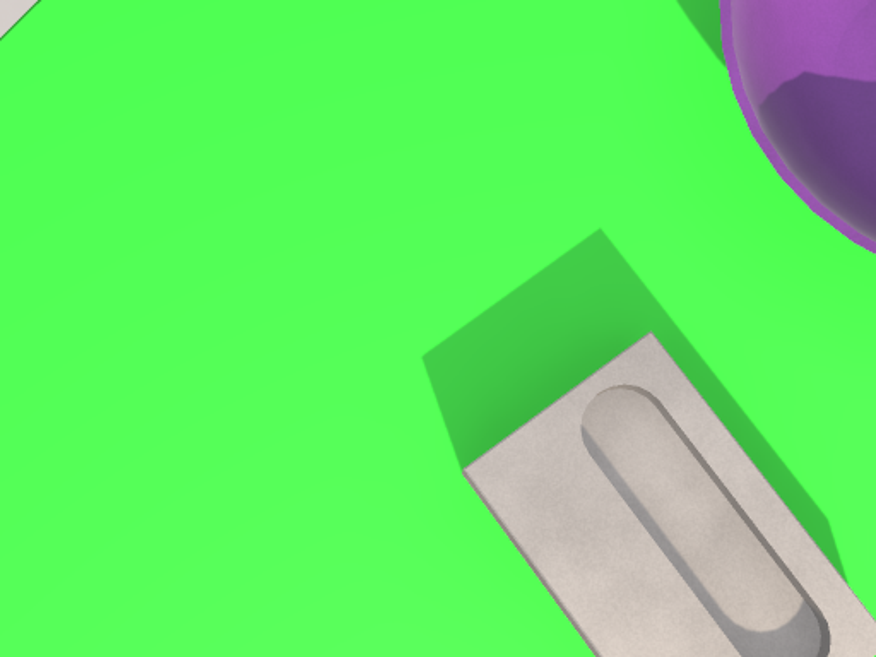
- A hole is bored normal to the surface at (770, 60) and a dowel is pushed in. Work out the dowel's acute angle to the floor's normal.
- around 45 degrees
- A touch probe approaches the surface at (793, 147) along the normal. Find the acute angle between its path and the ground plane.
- around 41 degrees
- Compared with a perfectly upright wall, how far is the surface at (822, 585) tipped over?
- around 90 degrees
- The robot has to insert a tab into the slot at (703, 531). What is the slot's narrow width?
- around 1 in
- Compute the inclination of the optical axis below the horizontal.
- around 79 degrees
